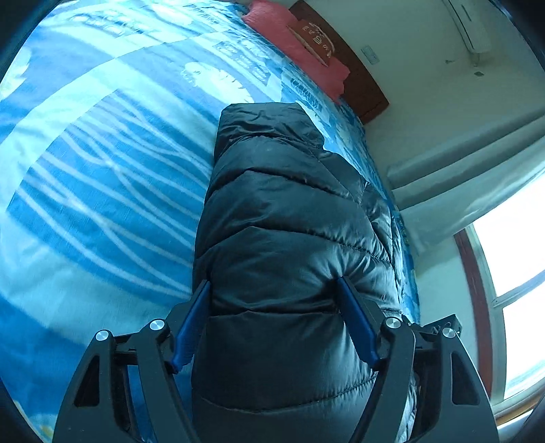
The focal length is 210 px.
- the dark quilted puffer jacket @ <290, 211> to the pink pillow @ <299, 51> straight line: 119.8cm
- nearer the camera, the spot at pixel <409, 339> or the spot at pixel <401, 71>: the spot at pixel <409, 339>
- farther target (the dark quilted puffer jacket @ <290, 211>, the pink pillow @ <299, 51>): the pink pillow
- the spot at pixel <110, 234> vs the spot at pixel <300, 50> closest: the spot at pixel <110, 234>
